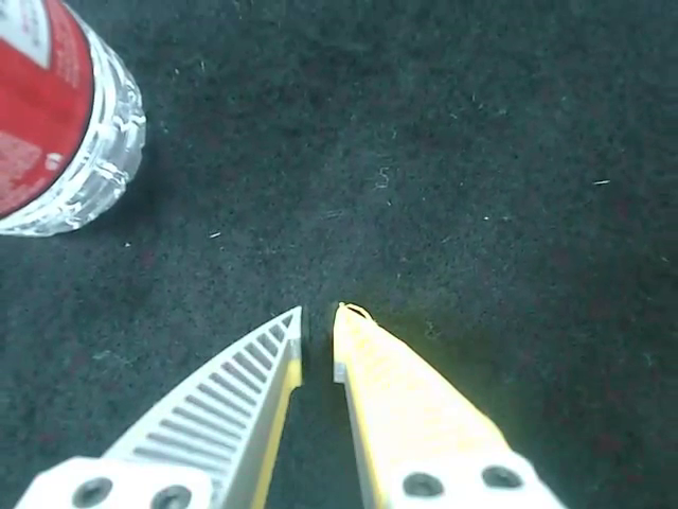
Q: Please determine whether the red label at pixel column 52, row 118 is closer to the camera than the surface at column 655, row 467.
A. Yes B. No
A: A
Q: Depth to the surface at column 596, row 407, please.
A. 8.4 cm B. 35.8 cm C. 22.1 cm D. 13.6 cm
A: D
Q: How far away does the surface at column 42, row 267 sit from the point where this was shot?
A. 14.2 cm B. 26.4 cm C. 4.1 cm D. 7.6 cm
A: A
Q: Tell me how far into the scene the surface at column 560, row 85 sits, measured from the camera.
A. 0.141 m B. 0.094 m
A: A
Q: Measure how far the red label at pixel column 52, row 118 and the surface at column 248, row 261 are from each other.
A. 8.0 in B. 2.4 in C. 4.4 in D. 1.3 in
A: B
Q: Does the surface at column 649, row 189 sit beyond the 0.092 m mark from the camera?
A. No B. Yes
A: B
